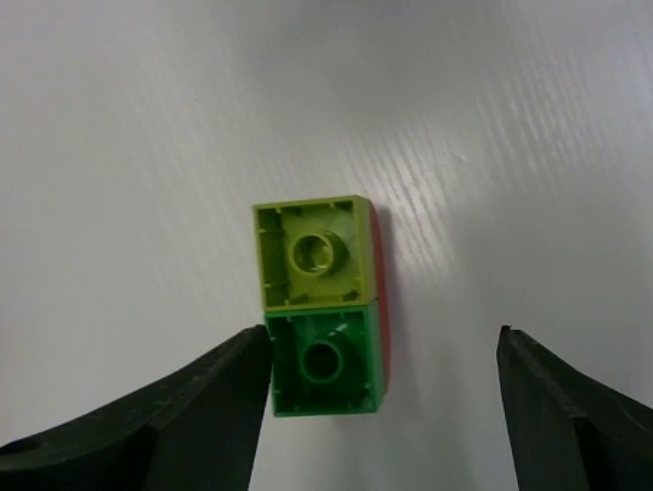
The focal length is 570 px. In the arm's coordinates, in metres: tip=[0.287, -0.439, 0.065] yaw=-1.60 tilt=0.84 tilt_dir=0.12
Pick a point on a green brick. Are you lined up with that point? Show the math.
Green brick: pixel (327, 373)
Spot straight below the gripper: (413, 319)
Gap right in the image ≈ -0.020 m
Gap up in the image ≈ -0.012 m
Image right, in the arm's axes = (cos(yaw), sin(yaw)) = (cos(-1.60), sin(-1.60)) = (-0.029, -1.000)
Image up, in the arm's axes = (-sin(yaw), cos(yaw)) = (1.000, -0.029)
Move = gap right * image right + gap up * image up = -0.020 * (-0.029, -1.000) + (-0.012) * (1.000, -0.029) = (-0.011, 0.020) m
Goal = tip + move = (0.287, -0.439) + (-0.011, 0.020) = (0.276, -0.419) m
Length of the move = sqrt((-0.011)^2 + 0.020^2) = 0.023 m
Lined up (within 0.02 m)? 0.023 >= 0.02, so no
